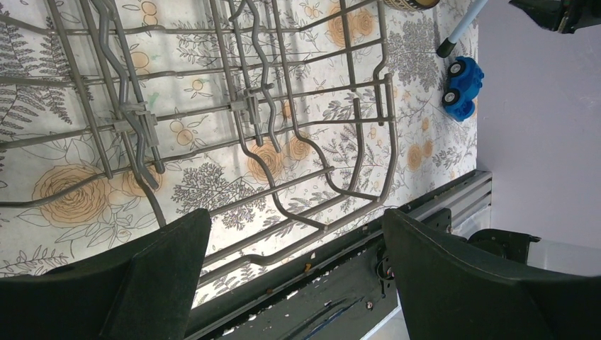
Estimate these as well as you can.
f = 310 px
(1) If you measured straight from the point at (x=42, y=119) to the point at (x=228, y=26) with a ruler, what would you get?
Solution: 14.6 centimeters
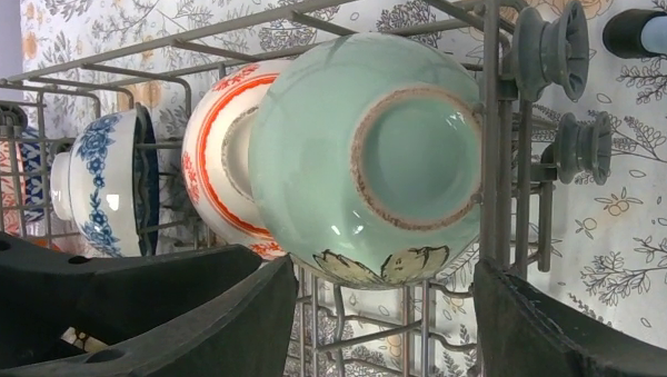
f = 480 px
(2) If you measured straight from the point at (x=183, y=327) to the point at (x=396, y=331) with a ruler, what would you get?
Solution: 21.0 centimeters
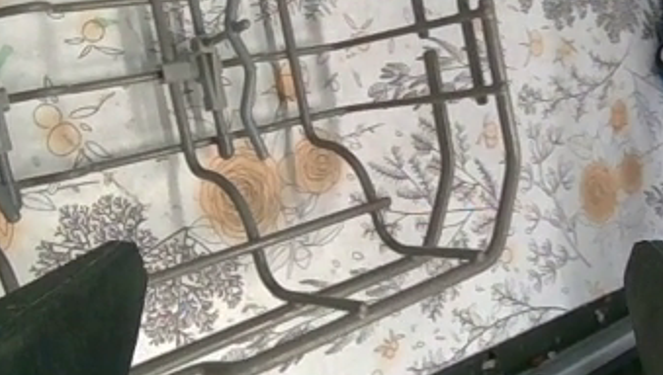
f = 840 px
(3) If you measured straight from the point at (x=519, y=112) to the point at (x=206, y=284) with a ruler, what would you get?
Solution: 21.7 centimeters
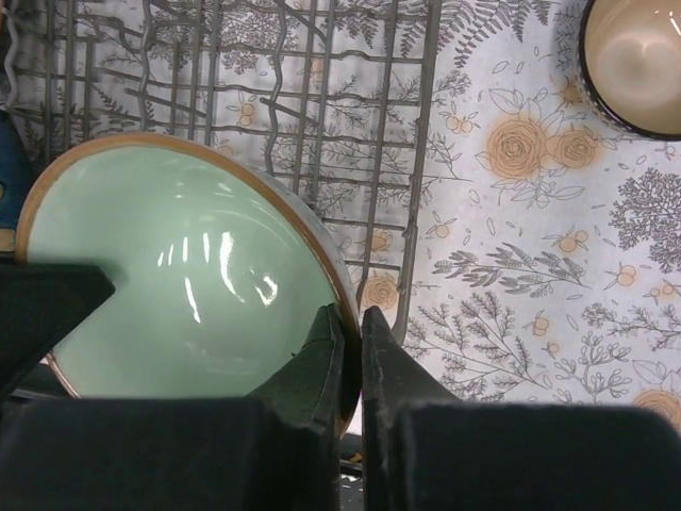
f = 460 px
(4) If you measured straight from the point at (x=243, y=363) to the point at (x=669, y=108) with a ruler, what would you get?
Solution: 29.9 centimeters
